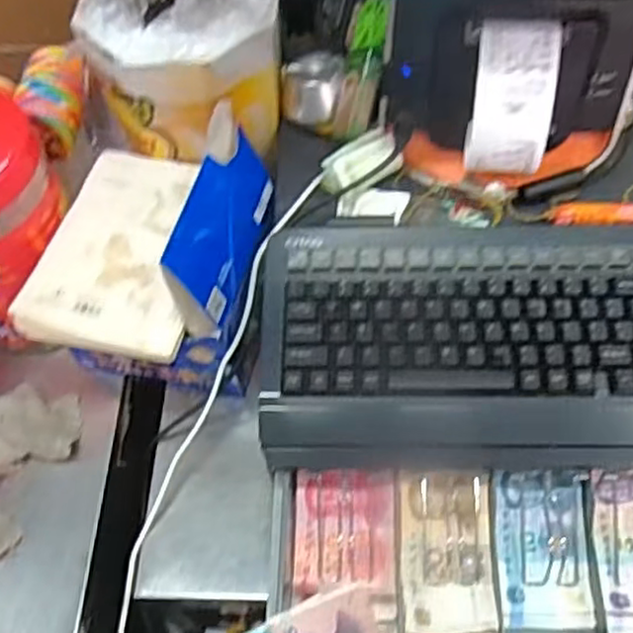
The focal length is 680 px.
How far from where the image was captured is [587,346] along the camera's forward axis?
0.495 metres

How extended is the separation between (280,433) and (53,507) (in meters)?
0.242

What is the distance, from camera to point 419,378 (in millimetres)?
493

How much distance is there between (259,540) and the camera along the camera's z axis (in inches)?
22.12

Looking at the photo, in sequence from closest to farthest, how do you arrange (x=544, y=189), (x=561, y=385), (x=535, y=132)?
(x=561, y=385)
(x=535, y=132)
(x=544, y=189)

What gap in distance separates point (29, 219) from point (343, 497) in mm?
352

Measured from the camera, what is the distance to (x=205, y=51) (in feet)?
1.861

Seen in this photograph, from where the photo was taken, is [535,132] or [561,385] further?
[535,132]

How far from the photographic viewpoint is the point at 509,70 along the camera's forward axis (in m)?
0.521

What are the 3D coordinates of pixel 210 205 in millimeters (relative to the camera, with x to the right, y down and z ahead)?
(-85, -87, 558)

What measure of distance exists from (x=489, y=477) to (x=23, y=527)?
0.403 meters

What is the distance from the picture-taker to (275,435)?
50.1cm

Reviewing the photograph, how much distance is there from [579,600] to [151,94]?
0.526 meters

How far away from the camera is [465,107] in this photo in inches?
21.57

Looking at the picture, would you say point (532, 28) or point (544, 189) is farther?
point (544, 189)

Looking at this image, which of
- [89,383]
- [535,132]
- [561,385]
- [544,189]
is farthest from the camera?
[89,383]

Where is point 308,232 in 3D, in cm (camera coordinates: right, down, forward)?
(-0.6, -6.6, 56.0)

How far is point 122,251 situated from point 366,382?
250 mm

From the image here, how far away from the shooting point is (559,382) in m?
0.484

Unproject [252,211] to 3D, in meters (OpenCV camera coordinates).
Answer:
(-0.056, -0.091, 0.614)

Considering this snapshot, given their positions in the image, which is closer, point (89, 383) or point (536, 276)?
point (536, 276)

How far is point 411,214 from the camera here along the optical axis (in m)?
0.597

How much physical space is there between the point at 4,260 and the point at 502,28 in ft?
1.447
